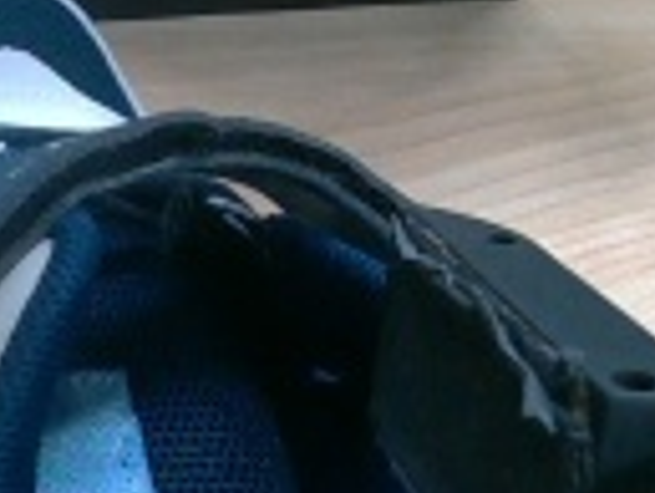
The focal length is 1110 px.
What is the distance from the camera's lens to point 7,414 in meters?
0.096

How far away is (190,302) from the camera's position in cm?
14.9

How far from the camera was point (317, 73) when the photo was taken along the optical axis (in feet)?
1.166

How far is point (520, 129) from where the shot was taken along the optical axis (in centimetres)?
39.8

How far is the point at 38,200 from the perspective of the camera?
0.113m

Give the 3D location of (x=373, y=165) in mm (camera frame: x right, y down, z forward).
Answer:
(12, -24, 339)

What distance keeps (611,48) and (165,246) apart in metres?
0.370

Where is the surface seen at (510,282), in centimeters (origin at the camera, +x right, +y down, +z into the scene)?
(1.5, 0.3, 10.1)

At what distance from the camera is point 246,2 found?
35.5cm

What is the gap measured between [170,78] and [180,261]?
17.8 cm

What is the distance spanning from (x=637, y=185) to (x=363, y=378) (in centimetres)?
29.4

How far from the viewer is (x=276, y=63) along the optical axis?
1.143ft

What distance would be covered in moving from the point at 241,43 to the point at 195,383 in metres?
0.215

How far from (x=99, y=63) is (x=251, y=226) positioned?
0.092 m

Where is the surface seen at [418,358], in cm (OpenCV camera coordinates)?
(0.8, 1.1, 10.8)

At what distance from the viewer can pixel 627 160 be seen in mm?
422

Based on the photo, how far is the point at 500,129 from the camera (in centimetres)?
39.1

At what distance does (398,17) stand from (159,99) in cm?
12.9
